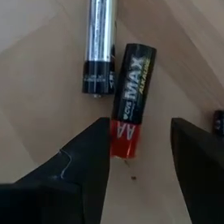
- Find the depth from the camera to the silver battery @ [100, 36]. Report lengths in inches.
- 4.6in
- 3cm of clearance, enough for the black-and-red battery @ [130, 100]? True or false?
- true
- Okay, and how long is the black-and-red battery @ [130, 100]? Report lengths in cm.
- 5.0cm
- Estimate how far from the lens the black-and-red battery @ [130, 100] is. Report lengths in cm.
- 11.4cm
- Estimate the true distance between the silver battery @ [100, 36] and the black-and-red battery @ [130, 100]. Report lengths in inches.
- 1.2in
